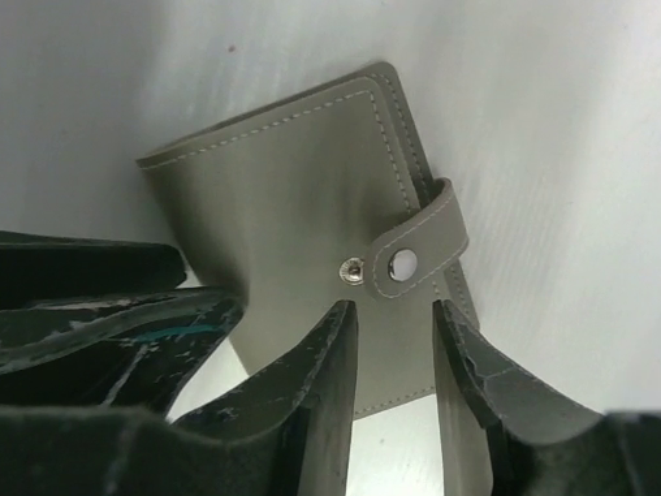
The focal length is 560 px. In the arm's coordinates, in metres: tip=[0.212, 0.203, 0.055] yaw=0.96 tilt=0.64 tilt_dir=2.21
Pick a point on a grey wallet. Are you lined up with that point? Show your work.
Grey wallet: pixel (315, 219)
Going straight down, the gripper lands at: (382, 291)
Gap right in the picture: about -0.017 m
Gap up in the picture: about 0.020 m
Picture right, in the arm's axes = (cos(yaw), sin(yaw)) = (cos(0.96), sin(0.96)) = (0.574, 0.819)
Picture up, in the arm's axes = (-sin(yaw), cos(yaw)) = (-0.819, 0.574)
Move = gap right * picture right + gap up * picture up = -0.017 * (0.574, 0.819) + 0.020 * (-0.819, 0.574) = (-0.026, -0.002) m
Target = tip + move = (0.212, 0.203) + (-0.026, -0.002) = (0.186, 0.201) m
Length of the move = sqrt((-0.026)^2 + (-0.002)^2) = 0.026 m
Lined up (within 0.02 m)? 0.026 >= 0.02, so no
